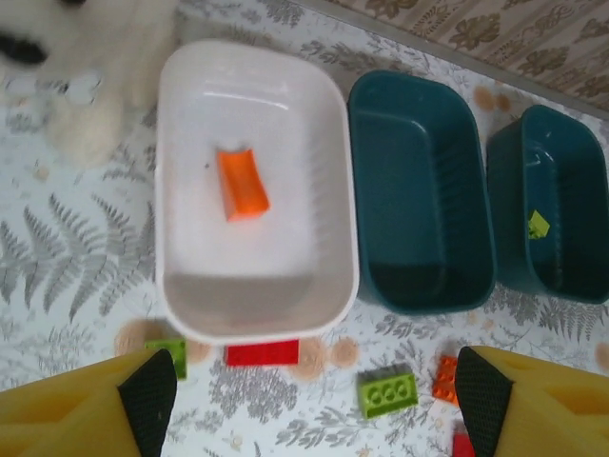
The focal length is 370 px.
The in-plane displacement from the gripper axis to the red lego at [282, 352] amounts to 2.5cm left and 16.8cm down.
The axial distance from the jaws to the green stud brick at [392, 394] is 19.3cm.
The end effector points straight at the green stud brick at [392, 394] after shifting 8.3cm right and 24.1cm down.
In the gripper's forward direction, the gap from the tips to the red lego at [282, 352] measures 17.7cm.
